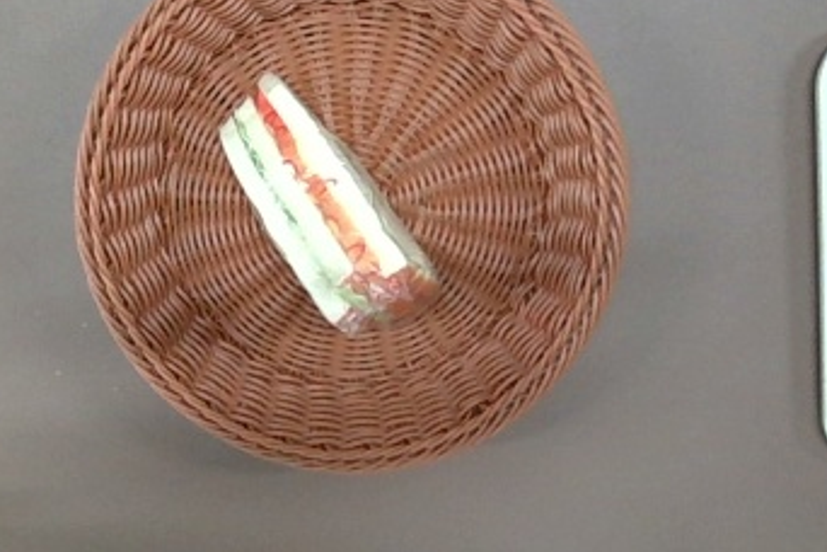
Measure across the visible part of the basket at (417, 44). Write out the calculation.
Real size ≈ 29.0 cm
Opposite edges: (157, 389), (545, 1)
Apparent size = √((545 − 157)² + (389 − 1)²) = 549 px
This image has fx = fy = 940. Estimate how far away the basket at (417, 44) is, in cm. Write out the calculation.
Depth = focal length × real size ÷ apparent size = 940 × 29.0 ÷ 549 = 49.7 cm
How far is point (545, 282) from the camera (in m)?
0.53
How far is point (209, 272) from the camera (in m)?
0.55
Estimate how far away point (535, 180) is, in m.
0.53
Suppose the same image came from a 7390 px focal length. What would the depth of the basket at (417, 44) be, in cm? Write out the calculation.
Depth = focal length × real size ÷ apparent size = 7390 × 29.0 ÷ 549 = 390.4 cm
